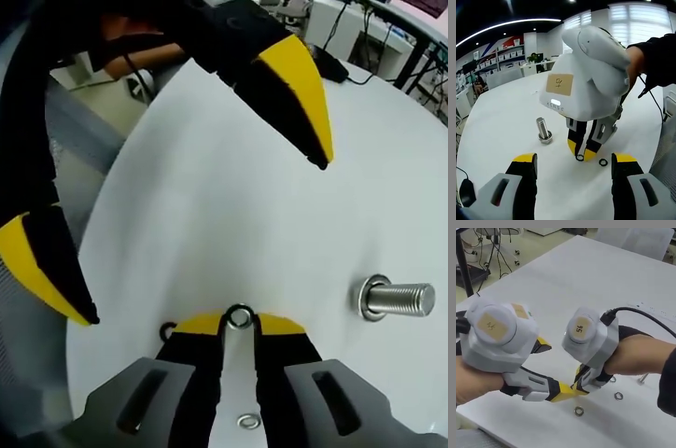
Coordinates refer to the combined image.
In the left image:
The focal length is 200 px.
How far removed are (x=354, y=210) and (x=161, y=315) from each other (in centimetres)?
17.0

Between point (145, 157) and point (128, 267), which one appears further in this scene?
point (145, 157)

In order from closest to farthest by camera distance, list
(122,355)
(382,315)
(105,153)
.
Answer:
(382,315)
(122,355)
(105,153)

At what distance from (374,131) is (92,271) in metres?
0.321

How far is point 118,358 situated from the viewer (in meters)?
0.117

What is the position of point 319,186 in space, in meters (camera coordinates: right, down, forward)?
(0.077, -0.031, 0.145)

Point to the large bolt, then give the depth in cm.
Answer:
[394,298], 7.7 cm

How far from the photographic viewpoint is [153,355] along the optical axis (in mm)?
118

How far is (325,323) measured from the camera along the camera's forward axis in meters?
0.116

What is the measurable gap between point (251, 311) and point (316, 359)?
6.6cm

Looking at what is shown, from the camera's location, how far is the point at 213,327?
87mm

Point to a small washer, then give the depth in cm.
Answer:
(239,316), 12.2 cm

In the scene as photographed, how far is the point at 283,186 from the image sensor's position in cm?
14.7

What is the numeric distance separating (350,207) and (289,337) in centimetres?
11.7

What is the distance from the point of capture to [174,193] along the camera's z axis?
15.1 centimetres

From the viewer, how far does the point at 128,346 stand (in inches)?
4.73

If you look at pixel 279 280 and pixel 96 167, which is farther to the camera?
pixel 96 167

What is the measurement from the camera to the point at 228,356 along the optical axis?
0.115 metres

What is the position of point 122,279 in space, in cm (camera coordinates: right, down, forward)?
(-8.0, 4.2, 13.5)
